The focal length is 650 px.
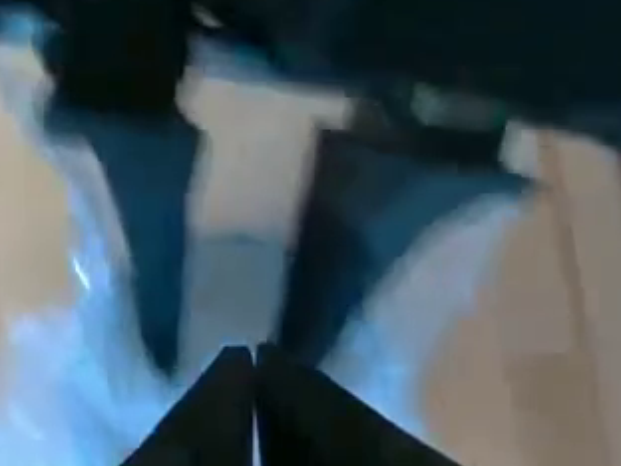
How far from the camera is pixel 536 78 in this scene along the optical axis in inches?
3.56

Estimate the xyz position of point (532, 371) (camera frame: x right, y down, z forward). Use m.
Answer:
(0.099, 0.063, 0.310)

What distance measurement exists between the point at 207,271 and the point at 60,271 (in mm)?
61

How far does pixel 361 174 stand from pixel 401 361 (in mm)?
149

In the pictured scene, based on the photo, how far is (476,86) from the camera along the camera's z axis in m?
0.089

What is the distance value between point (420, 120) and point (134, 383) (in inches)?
6.16

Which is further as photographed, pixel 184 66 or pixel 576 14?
pixel 184 66

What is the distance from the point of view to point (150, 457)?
6.3 centimetres

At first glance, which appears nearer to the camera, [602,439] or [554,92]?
[554,92]

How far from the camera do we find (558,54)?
89mm

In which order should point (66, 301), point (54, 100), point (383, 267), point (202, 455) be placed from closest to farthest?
1. point (202, 455)
2. point (54, 100)
3. point (383, 267)
4. point (66, 301)

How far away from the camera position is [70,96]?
12.3 cm

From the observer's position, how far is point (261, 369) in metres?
0.092

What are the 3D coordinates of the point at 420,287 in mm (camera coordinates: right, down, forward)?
(48, 25, 302)

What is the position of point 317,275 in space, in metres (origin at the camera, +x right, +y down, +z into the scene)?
(0.001, 0.011, 0.170)

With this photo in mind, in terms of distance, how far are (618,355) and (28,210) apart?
0.908ft

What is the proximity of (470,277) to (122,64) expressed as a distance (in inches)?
8.79

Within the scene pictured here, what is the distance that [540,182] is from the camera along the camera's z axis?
34.0cm

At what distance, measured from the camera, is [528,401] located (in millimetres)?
305

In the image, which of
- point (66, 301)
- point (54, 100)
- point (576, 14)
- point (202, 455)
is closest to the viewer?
point (202, 455)

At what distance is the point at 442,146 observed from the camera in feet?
0.514

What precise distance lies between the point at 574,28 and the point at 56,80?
0.291 feet
